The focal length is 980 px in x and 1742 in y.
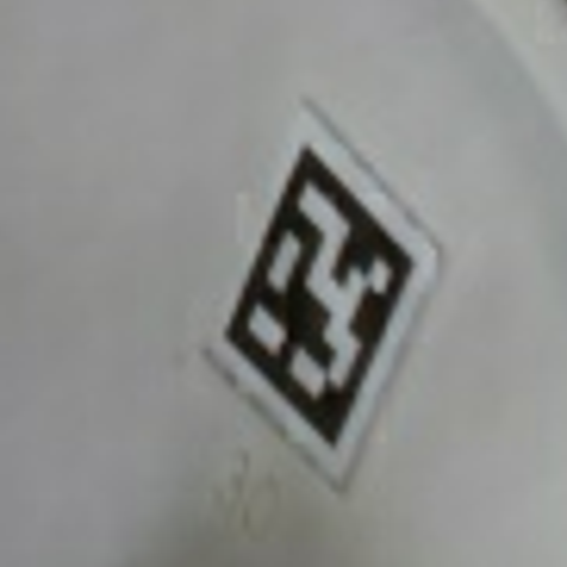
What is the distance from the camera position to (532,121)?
5.68 inches

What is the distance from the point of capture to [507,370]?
154mm

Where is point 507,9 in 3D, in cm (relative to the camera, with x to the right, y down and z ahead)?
(2.8, -2.0, 12.9)

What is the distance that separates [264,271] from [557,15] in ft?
0.143

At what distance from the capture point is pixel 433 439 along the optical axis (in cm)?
15.4

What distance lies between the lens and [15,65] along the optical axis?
12.9 centimetres

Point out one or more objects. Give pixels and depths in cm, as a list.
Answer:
- disc [34,133]: 13.1 cm

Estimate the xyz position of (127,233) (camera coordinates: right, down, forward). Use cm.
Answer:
(-2.2, -0.4, 13.7)

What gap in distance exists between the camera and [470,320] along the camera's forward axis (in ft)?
0.497

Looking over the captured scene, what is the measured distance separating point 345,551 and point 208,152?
0.043m

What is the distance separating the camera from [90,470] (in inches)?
5.67

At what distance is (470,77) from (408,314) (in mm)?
22

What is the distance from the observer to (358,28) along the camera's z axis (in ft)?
0.451

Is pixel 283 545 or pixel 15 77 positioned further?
pixel 283 545

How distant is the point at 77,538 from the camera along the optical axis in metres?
0.146

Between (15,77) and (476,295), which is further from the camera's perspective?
(476,295)
